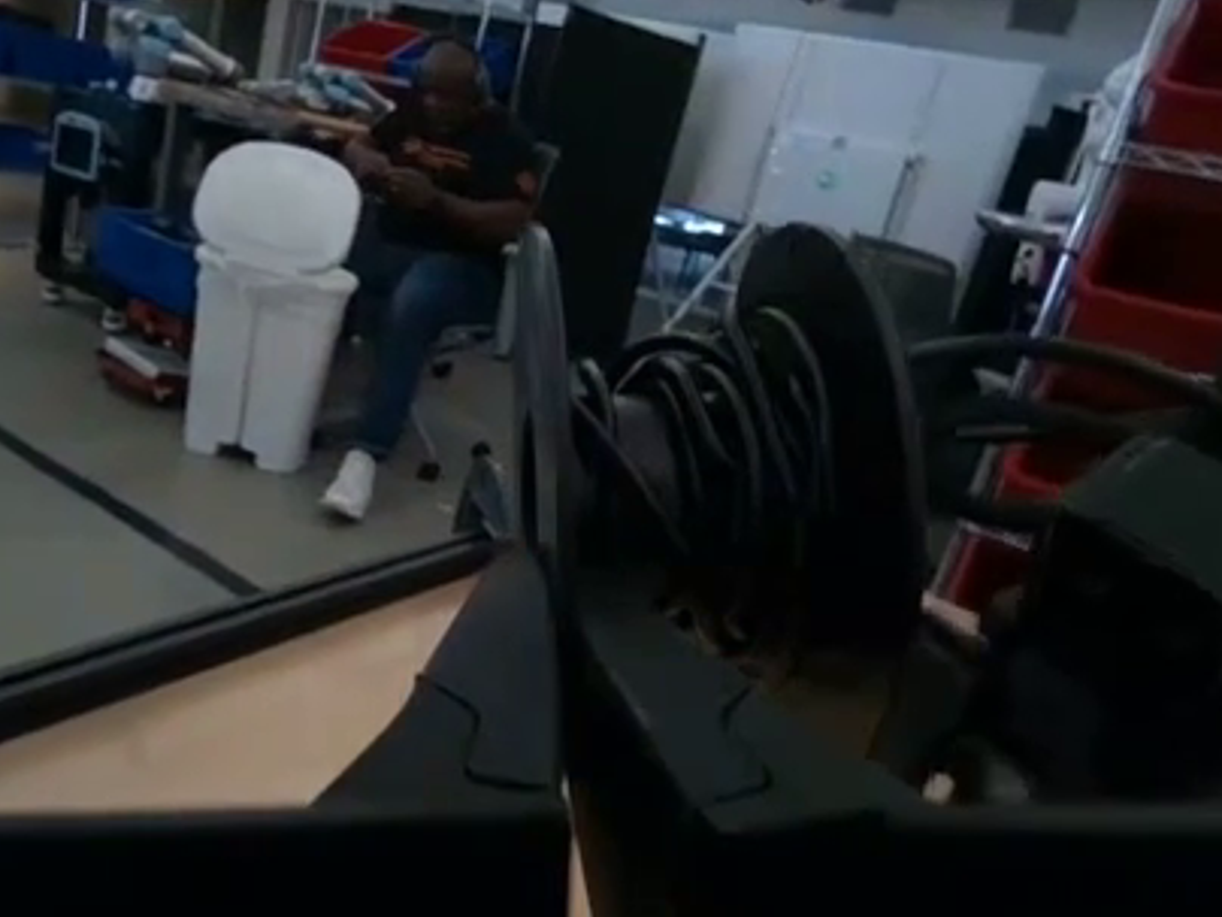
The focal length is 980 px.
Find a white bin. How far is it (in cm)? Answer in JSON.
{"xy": [267, 313], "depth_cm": 271.0}
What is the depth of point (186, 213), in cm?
345.9
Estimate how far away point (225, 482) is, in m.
2.732
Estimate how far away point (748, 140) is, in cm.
435.9
